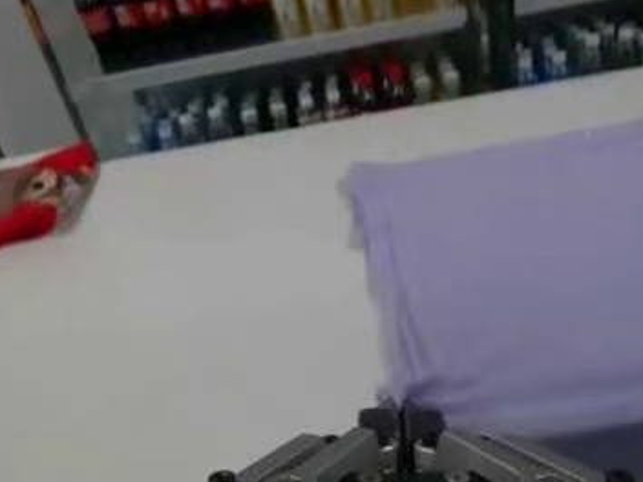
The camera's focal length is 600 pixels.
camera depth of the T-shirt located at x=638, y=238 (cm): 40.2
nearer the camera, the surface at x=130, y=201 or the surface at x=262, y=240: surface at x=262, y=240
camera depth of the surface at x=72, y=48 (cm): 140.9
